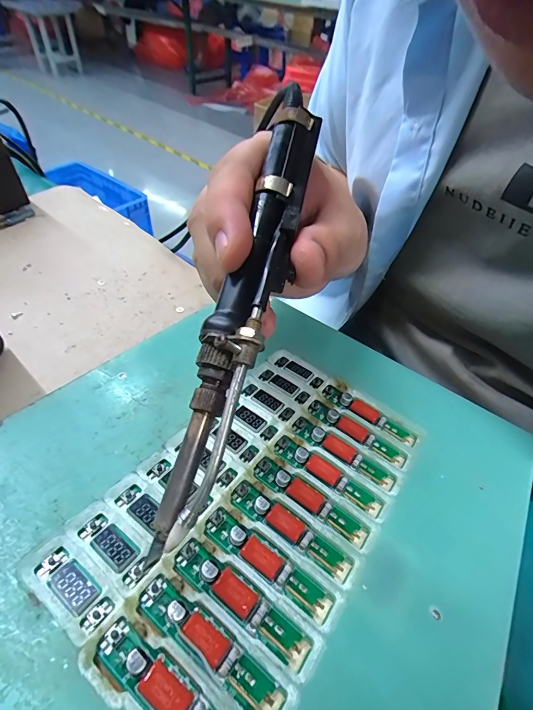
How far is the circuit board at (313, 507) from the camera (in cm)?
17.0
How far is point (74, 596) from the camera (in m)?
0.128
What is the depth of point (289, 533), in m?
0.153
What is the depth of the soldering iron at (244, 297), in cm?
14.2
